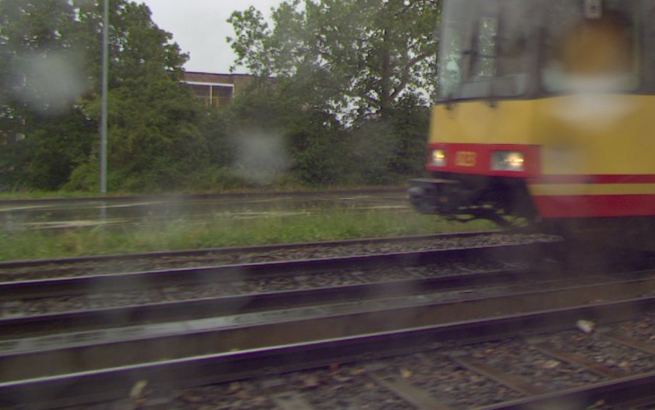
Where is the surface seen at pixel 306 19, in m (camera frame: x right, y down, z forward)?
(-0.73, -6.39, 26.21)

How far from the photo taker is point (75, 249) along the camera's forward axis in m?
8.70

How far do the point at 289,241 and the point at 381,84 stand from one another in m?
21.2

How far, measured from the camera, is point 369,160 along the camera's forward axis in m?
28.3

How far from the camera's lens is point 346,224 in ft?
33.5

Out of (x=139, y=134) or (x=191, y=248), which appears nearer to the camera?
(x=191, y=248)

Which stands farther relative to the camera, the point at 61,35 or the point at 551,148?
the point at 61,35

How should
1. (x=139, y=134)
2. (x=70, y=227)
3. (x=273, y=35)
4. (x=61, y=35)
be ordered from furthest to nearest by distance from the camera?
(x=61, y=35)
(x=273, y=35)
(x=139, y=134)
(x=70, y=227)

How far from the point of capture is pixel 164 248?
8996 mm

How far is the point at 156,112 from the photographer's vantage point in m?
25.3

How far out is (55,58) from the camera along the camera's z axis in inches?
1326

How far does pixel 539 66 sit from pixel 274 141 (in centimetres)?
1862

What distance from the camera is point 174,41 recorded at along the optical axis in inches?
1438

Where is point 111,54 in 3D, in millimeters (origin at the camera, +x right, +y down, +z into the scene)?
(-9756, -6631, 34450)

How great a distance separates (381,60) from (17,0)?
58.5 ft

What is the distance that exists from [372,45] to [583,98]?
68.1 ft

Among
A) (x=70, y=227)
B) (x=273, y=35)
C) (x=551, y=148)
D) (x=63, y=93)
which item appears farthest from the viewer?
(x=63, y=93)

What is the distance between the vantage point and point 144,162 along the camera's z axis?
25030 millimetres

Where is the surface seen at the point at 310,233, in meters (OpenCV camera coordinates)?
(-0.20, 0.35, 9.89)

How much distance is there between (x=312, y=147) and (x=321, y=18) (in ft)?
15.0

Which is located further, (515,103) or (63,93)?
(63,93)

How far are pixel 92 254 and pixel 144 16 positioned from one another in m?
29.0

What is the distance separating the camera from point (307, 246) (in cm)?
936
